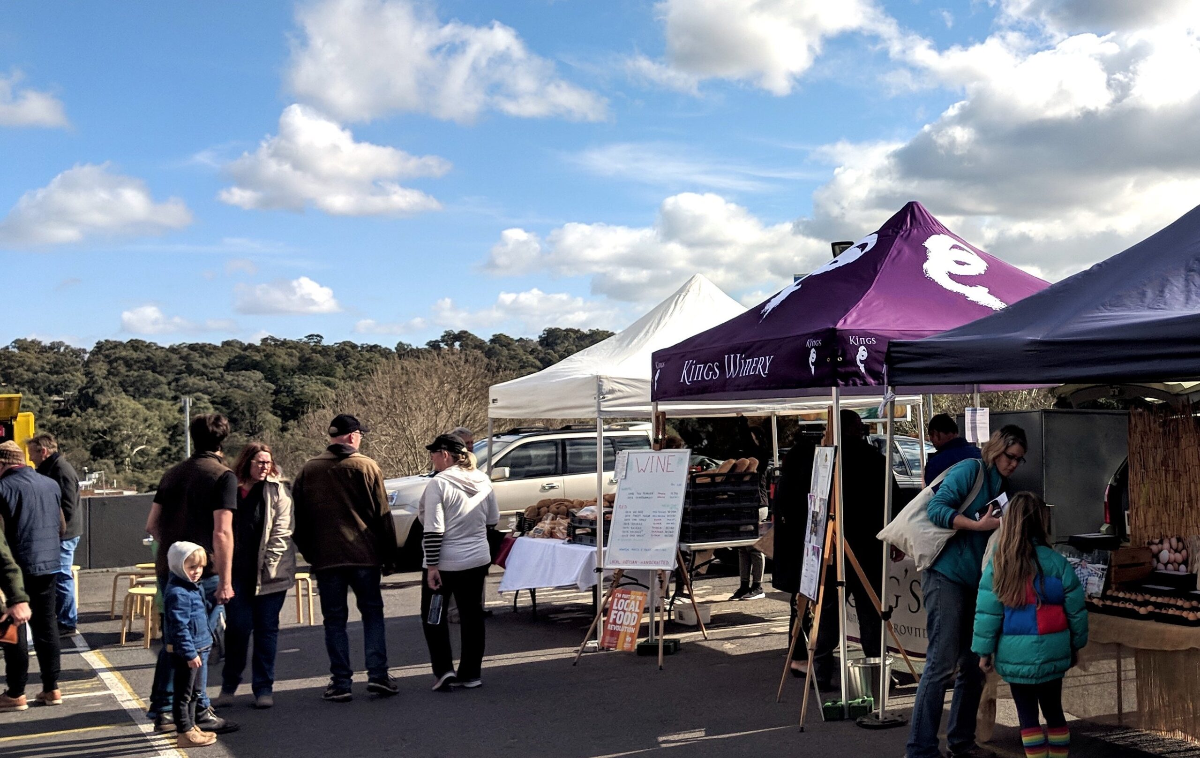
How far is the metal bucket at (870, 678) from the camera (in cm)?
672.3
